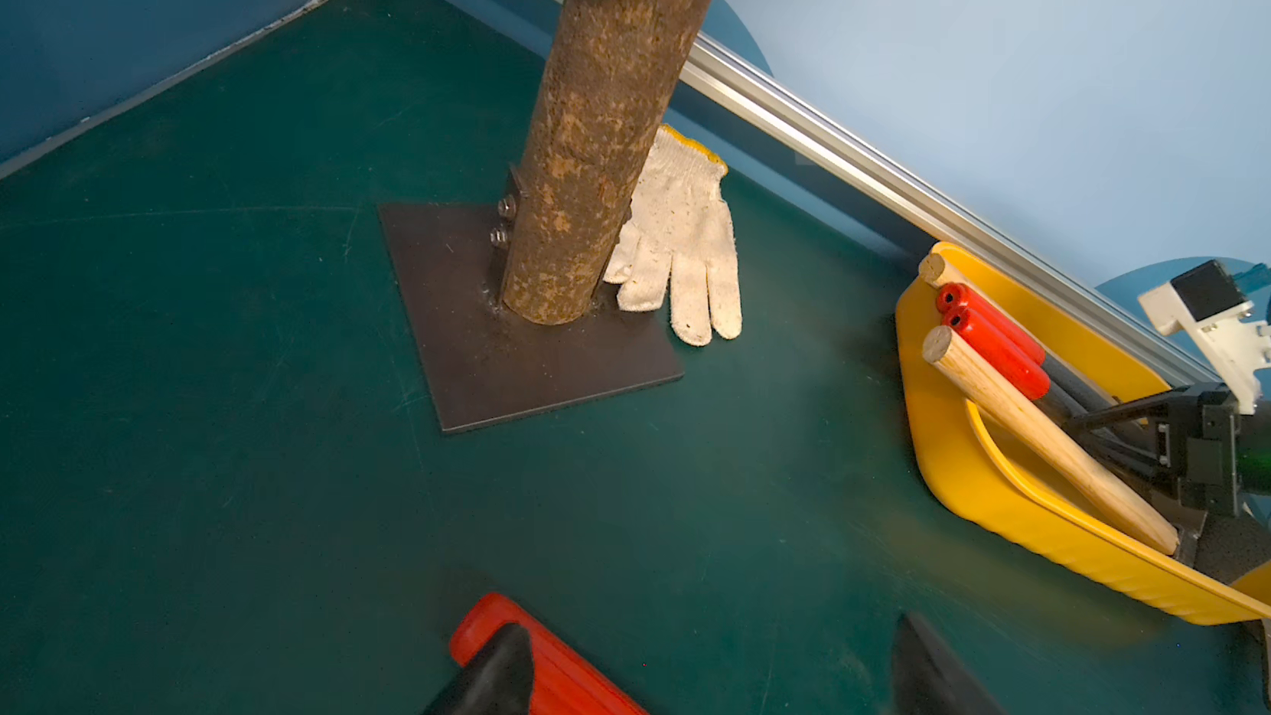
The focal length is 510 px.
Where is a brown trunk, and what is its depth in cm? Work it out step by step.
Pixel: (625, 31)
Endpoints: (539, 91), (655, 134)
Size in the image = √((655 - 539)² + (134 - 91)²) = 124 px
True size ≈ 4.9 cm
Depth = focal length × true size / size in the image = 510 × 4.9 / 124 = 20.2 cm
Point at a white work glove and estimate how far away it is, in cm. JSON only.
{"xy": [676, 238], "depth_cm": 38.7}
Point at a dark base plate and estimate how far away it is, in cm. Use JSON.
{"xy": [508, 368], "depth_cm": 26.9}
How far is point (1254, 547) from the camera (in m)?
0.407
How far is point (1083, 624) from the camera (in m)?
0.370
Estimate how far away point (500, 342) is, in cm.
27.4
